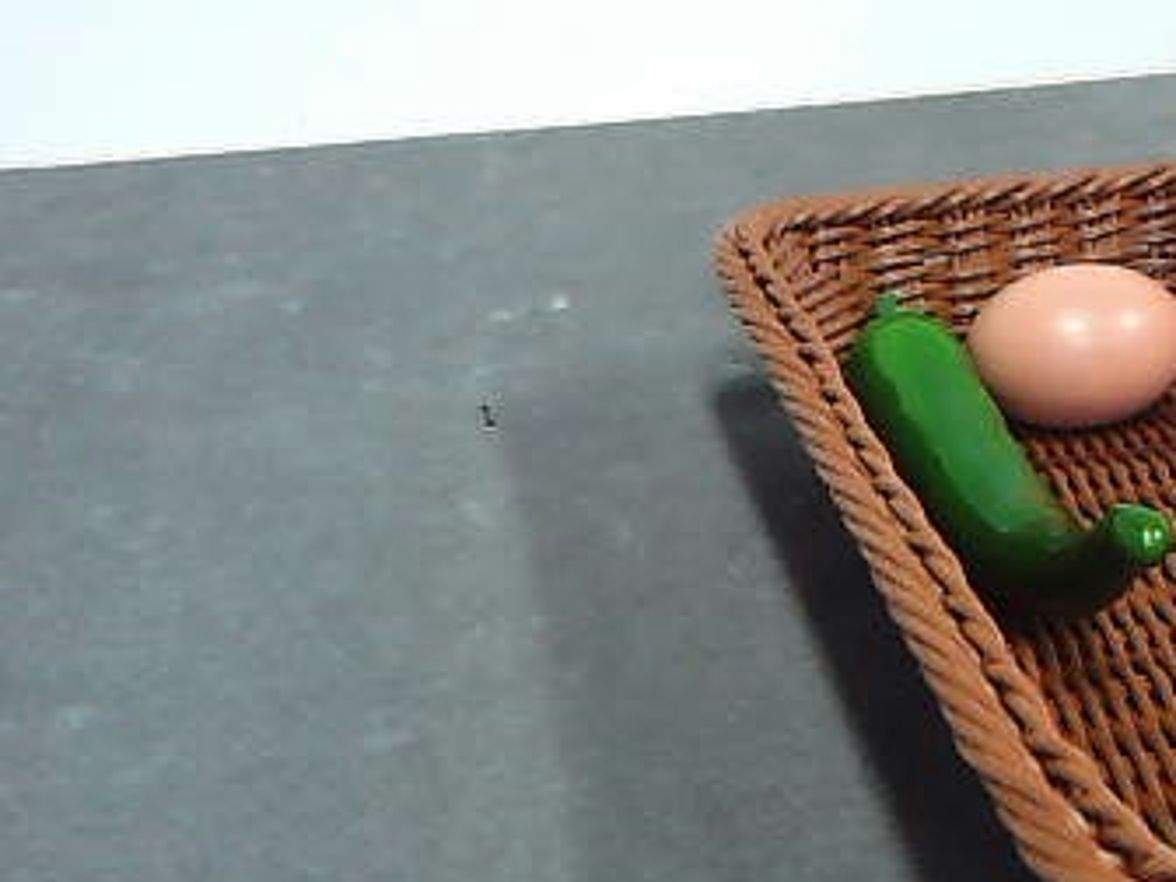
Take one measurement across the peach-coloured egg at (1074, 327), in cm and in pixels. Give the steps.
Actual size ≈ 4.6 cm
Opposite edges: (1044, 266), (1120, 419)
Size in the image = √((1120 − 1044)² + (419 − 266)²) = 171 px
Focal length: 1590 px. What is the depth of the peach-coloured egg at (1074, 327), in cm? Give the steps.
Distance from the camera = focal length × actual size / size in the image = 1590 × 4.6 / 171 = 42.8 cm
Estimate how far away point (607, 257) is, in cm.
58.5
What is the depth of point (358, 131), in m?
0.72
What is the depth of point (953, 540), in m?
0.35
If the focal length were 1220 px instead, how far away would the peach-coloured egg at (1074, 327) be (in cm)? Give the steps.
Distance from the camera = focal length × actual size / size in the image = 1220 × 4.6 / 171 = 32.8 cm
